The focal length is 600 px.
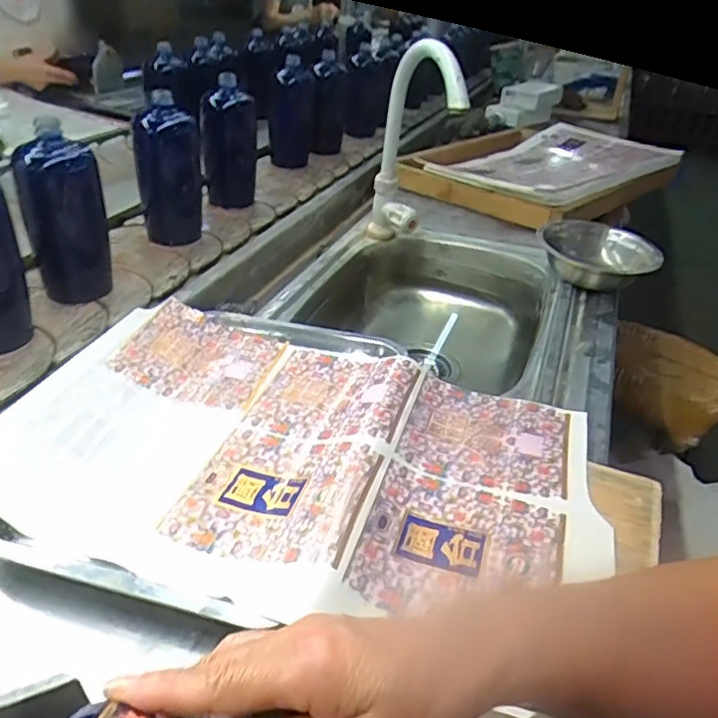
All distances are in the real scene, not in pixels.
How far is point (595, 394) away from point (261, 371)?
1.125ft

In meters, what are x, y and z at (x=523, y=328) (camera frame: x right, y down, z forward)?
(0.233, -0.043, 0.849)

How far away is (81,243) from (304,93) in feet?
2.242

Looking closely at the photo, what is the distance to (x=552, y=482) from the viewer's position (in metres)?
0.499

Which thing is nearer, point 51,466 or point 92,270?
point 51,466

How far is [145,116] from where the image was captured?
78.0 cm

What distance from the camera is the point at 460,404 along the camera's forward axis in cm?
58.8

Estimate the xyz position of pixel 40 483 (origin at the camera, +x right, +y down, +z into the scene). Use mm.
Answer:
(-245, 96, 461)

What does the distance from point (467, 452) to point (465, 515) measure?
7.1cm

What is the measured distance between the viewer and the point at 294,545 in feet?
1.384

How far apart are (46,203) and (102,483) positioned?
0.340 metres

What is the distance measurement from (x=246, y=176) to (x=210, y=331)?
0.414 metres

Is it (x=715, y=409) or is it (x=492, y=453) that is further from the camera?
(x=715, y=409)

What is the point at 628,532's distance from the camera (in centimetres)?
45.6

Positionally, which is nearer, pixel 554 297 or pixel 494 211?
pixel 554 297

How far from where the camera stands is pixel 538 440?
543 millimetres

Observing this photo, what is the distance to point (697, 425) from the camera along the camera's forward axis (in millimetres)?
1064

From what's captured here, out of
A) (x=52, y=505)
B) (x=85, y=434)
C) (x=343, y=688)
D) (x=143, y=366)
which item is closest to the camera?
(x=343, y=688)

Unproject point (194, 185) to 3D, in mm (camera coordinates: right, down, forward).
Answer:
(-228, -240, 831)

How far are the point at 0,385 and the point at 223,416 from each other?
206 mm

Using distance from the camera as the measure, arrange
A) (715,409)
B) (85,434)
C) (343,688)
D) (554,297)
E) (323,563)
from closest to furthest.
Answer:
(343,688)
(323,563)
(85,434)
(554,297)
(715,409)

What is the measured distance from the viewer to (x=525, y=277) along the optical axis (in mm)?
915

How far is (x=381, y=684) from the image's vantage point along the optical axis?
0.751 ft
